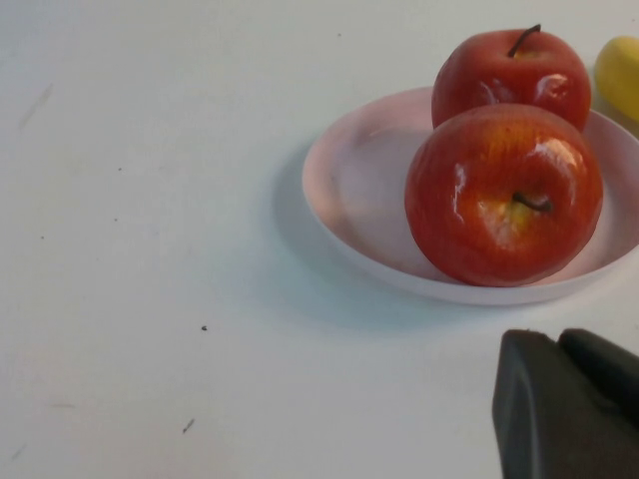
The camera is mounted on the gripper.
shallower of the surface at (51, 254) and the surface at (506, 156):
The surface at (506, 156).
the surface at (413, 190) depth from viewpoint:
10.5 inches.
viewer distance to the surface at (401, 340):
10.6 inches.
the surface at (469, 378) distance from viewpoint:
10.0 inches.
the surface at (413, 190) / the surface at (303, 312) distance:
3.0 inches.
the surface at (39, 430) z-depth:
9.7 inches.
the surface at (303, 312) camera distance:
11.2 inches.
